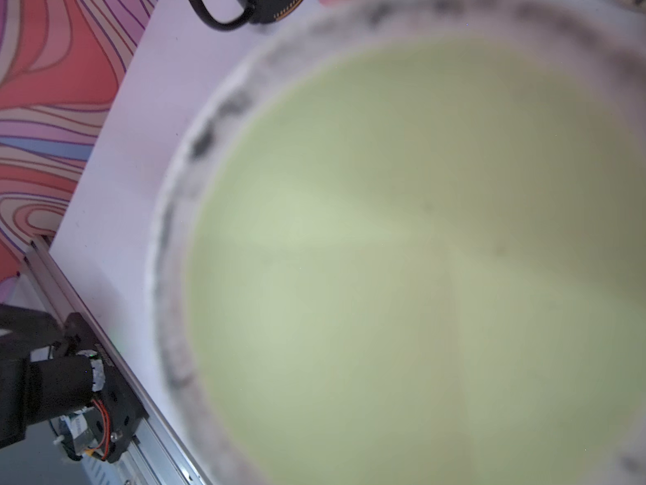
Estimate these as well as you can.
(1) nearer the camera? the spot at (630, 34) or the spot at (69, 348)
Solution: the spot at (630, 34)
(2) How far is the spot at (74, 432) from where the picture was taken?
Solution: 13.5 in
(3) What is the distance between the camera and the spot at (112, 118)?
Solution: 18.1 in
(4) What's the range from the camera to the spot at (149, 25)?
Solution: 18.0 in
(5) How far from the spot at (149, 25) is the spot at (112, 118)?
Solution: 6.1 in
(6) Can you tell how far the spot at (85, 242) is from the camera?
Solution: 17.1 in
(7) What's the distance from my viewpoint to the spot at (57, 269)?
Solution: 17.9 in
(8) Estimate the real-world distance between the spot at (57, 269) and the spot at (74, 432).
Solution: 9.6 in
